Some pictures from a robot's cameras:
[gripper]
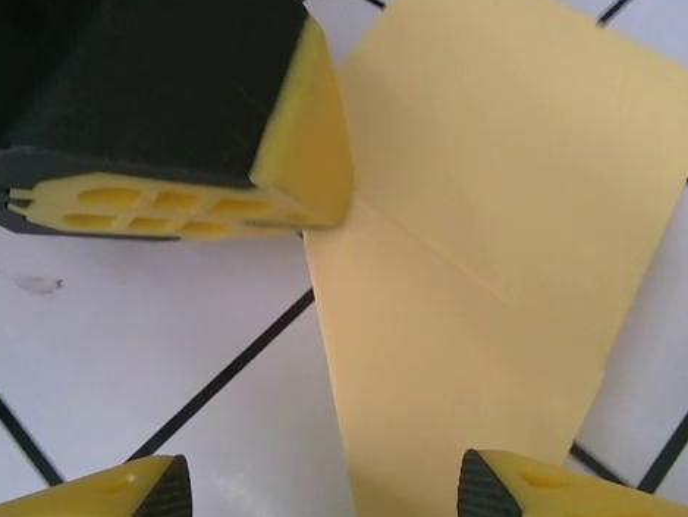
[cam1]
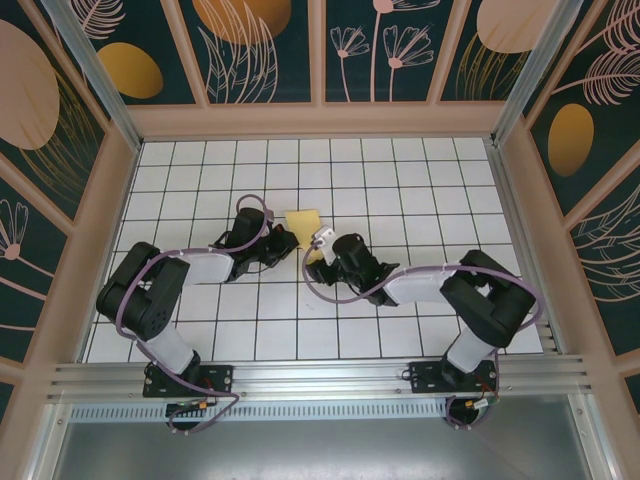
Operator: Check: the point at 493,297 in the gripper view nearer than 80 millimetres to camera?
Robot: No.
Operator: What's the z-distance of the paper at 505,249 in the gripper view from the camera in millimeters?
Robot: 151 millimetres.
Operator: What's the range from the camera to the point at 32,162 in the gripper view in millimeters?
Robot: 78 millimetres.
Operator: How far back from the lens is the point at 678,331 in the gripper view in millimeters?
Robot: 169 millimetres.
